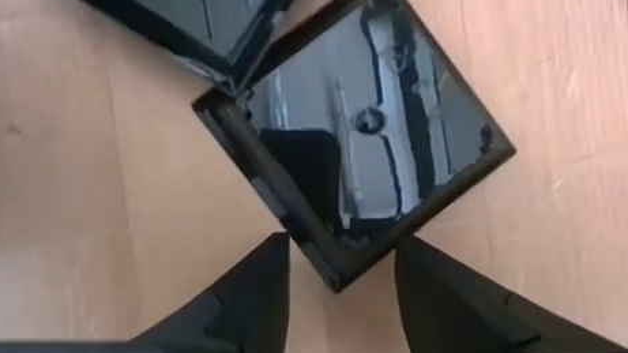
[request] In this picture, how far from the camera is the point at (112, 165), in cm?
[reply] About 11.3 cm.
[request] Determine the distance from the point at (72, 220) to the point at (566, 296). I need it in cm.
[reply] They're about 13.5 cm apart.
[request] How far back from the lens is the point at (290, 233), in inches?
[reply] Somewhere near 4.6 in.
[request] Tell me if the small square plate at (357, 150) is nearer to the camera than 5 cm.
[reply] no
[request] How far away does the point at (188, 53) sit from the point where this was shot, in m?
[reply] Its depth is about 0.106 m.
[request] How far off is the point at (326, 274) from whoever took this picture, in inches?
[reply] It's 4.6 in away.
